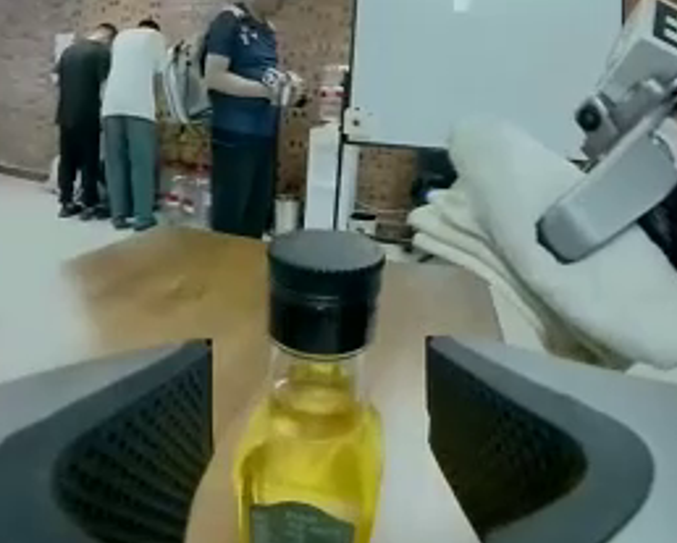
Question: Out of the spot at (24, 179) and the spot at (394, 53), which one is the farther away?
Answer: the spot at (24, 179)

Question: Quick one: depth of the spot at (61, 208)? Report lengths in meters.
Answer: 2.78 m

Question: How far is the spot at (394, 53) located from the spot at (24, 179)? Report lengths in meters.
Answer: 4.26 m

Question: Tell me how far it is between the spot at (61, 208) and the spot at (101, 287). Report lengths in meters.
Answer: 3.04 m

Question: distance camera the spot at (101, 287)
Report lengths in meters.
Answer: 0.47 m

